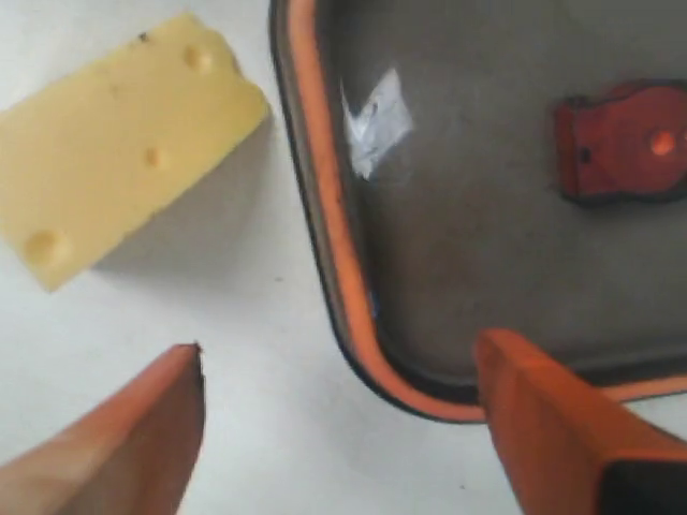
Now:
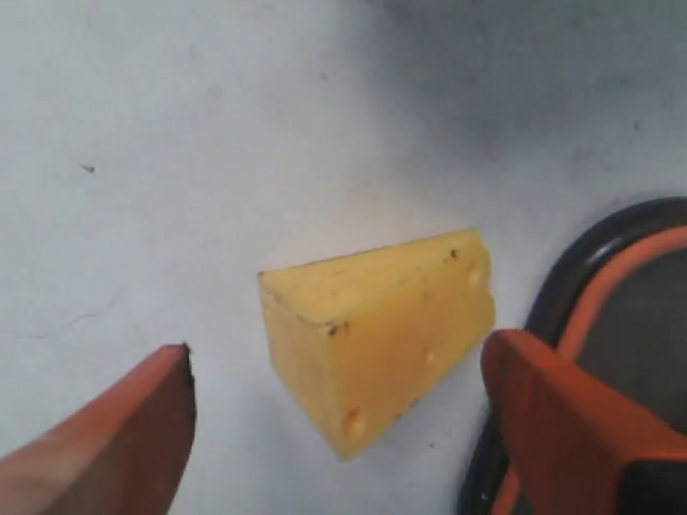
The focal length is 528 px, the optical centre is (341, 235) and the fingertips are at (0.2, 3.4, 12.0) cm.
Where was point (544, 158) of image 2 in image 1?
out of view
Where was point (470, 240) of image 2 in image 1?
[171, 21]
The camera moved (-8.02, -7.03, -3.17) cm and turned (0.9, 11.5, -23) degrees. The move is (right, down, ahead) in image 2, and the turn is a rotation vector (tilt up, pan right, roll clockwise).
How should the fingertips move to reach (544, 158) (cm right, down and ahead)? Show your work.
Match in image 1: out of view, so can't triangulate
Depth by eye ≈ 15.9 cm
Right of the camera = (x - centre x) * depth / focal length = (544 - 341) * 15.9 / 528 = 6.1 cm
Down from the camera = (y - centre y) * depth / focal length = (158 - 235) * 15.9 / 528 = -2.3 cm
From the fingertips = (right, down, depth) - fingertips = (6.1, -2.3, 15.9) - (0.2, 3.4, 12.0) = (5.9, -5.7, 3.9) cm
Between the fingers? no
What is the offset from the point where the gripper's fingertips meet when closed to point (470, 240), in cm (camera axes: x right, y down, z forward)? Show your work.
Match in image 1: (171, 21)
Lens distortion: small
With the camera's turn undone = (171, 21) rotated by (-0.9, -11.5, 23) degrees = (155, -59)
Disparity in x = 155 - 470 = -315 px
Pixels from centre = 155 - 341 = -186 px
Depth = (focal length * move right - pixels from centre * move ahead) / disparity = (528 * (-8.02) - (-186) * (-3.17)) / (-315) = (-4234.56 - 589.62) / (-315) = -4824.18 / (-315) = 15.3 cm
Right of the camera = (x - centre x) * depth / focal length = (470 - 341) * 15.3 / 528 = 3.7 cm
Down from the camera = (y - centre y) * depth / focal length = (240 - 235) * 15.3 / 528 = 0.1 cm
From the fingertips = (right, down, depth) - fingertips = (3.7, 0.1, 15.3) - (0.2, 3.4, 12.0) = (3.5, -3.3, 3.3) cm
Between the fingers? no
